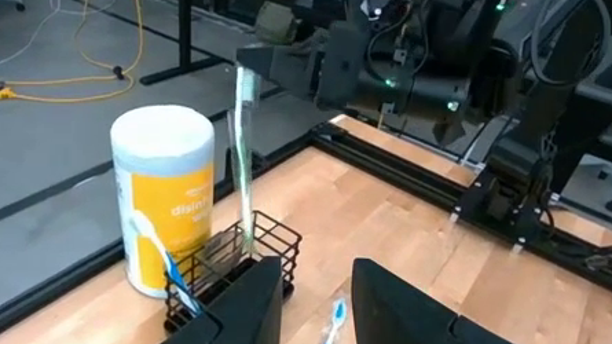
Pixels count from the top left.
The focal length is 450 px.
Could you estimate how far the point at 127,97 is from the camera?
=> That's 2.76m.
Has the point at 575,185 got more than 2m of space between it and the camera? Write 1 for yes and 0 for no.
=> 1
Does the camera see the point at 90,39 at a greater distance than the point at 68,219? Write 1 for yes and 0 for no.
=> 1
Judging from the image, how far is the point at 433,267 from the point at 90,39?
=> I'd say 3.58m.
